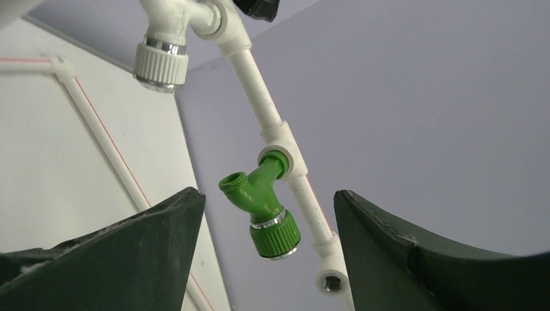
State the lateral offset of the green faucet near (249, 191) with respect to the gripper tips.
About 0.6 in to the left, I think.
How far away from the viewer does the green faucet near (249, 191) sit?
Its depth is about 7.8 in.
